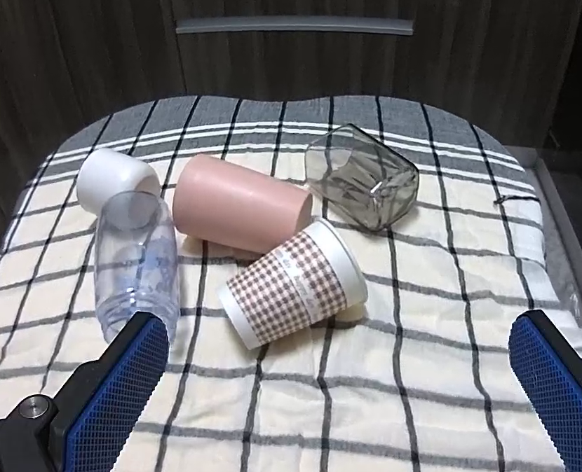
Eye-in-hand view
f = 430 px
What's the distance to the spot at pixel (519, 400) from the camera position in cm?
=> 26.7 cm.
How far away from the viewer does the spot at pixel (117, 288) sit in cm?
=> 29.1 cm.
Does the spot at pixel (52, 416) appear deeper in the image than the spot at pixel (162, 307)?
=> No.
Distance, the spot at pixel (193, 396) to the spot at pixel (117, 288) in cm?
=> 9.4 cm.
How far away does the spot at pixel (221, 327) sit from the point where this was shot in cm?
=> 33.7 cm.
For my depth test, please say which of the spot at pixel (193, 396) and the spot at pixel (99, 122) is the farther object.
=> The spot at pixel (99, 122).
I want to know how far the spot at pixel (99, 122) is from the spot at pixel (162, 307). I need it in cm.
=> 38.2 cm.
